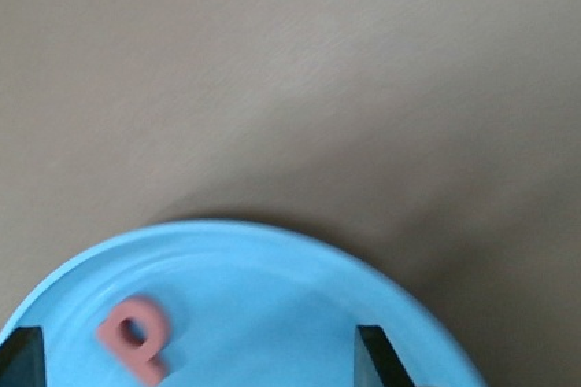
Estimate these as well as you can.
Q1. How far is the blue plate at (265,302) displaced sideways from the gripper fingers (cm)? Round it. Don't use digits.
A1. Right: two centimetres.

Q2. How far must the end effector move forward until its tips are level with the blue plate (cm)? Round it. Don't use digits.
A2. Three centimetres.

